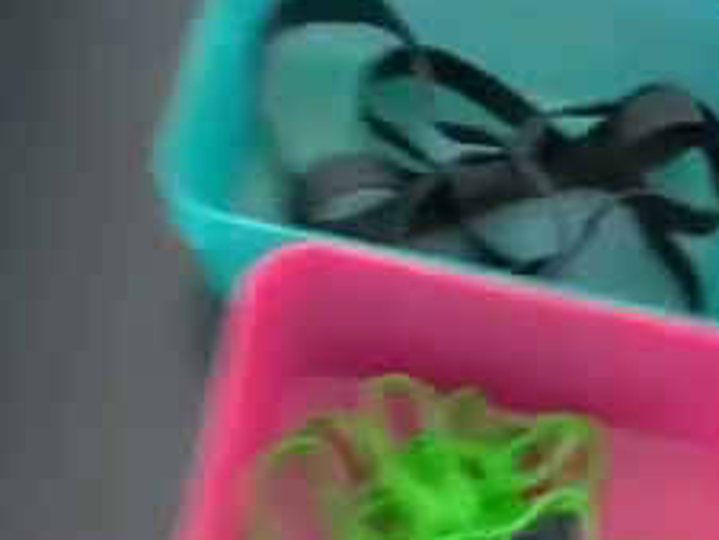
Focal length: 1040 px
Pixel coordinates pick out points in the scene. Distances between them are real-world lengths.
How far is the spot at (x=346, y=65) away from the spot at (x=116, y=391)?
Around 0.140m
Let me check the distance from the spot at (x=170, y=78) to the spot at (x=461, y=410).
Around 0.151m
From this vantage point, how far off is the spot at (x=589, y=471)?
Around 0.316m
